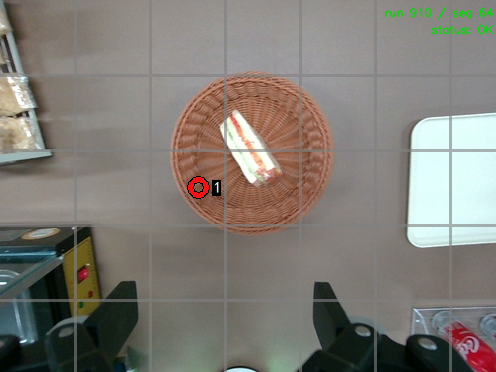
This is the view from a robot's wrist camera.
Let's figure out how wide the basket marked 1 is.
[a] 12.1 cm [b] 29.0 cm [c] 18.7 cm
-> [b]
